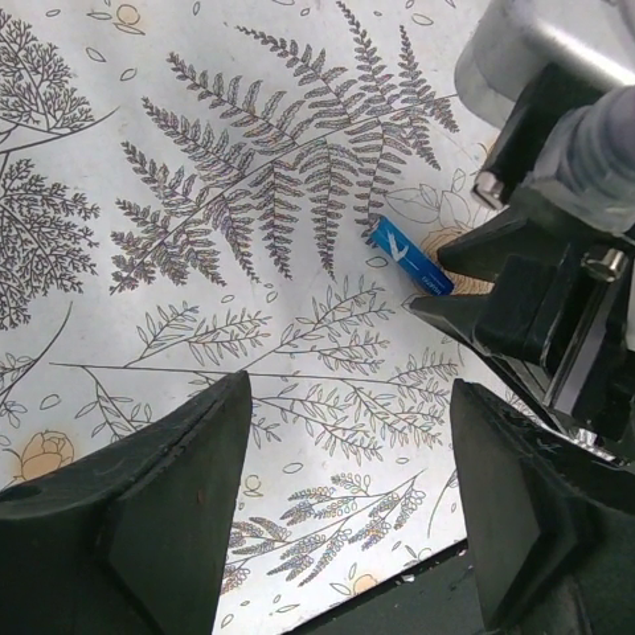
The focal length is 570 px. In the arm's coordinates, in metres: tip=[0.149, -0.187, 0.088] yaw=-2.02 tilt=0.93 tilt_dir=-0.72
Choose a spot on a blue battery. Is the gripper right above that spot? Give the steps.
Blue battery: at (390, 238)
Where the gripper would land: (286, 372)
Offset right in the image: about 0.041 m
Offset up in the image: about 0.054 m
Image right, in the arm's axes = (cos(yaw), sin(yaw)) = (cos(-2.02), sin(-2.02)) = (-0.434, -0.901)
Image up, in the arm's axes = (-sin(yaw), cos(yaw)) = (0.901, -0.434)
Move = offset right * image right + offset up * image up = 0.041 * (-0.434, -0.901) + 0.054 * (0.901, -0.434) = (0.031, -0.060) m
Goal = tip + move = (0.149, -0.187) + (0.031, -0.060) = (0.180, -0.247) m
Length of the move = sqrt(0.031^2 + (-0.060)^2) = 0.068 m
Lined up (within 0.02 m)? 0.068 >= 0.02, so no
